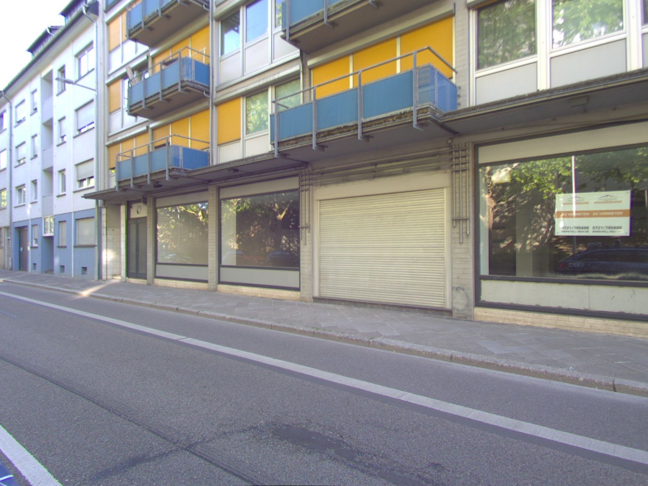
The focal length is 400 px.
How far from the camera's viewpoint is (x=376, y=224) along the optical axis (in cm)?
939

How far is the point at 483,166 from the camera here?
827cm

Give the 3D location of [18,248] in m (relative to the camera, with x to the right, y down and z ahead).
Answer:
(-21.79, 0.40, 27.20)

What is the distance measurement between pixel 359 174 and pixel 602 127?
4.56m

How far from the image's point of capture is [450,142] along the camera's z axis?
830 cm

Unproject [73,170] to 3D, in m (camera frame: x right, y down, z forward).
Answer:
(-13.06, -3.69, 20.09)

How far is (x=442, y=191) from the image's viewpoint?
8.53 m

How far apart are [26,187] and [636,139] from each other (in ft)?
100

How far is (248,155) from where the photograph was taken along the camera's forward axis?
12.1m

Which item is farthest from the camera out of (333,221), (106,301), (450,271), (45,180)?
(45,180)

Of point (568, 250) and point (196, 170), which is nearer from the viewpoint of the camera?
point (196, 170)

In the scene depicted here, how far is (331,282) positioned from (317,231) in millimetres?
1344

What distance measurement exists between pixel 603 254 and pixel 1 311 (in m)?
22.3

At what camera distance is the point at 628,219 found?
6.77 m

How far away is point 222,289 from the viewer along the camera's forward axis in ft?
41.7

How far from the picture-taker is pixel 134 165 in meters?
13.4

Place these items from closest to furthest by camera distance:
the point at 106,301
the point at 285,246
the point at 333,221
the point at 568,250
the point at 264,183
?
1. the point at 333,221
2. the point at 264,183
3. the point at 106,301
4. the point at 568,250
5. the point at 285,246

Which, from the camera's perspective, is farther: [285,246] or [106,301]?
[285,246]

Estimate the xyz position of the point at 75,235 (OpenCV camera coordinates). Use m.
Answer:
(-12.90, -0.40, 20.10)

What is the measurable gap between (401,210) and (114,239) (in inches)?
571

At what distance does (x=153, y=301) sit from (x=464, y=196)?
28.4ft

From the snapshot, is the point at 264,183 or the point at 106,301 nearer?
the point at 264,183

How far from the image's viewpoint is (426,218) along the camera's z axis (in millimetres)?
8723
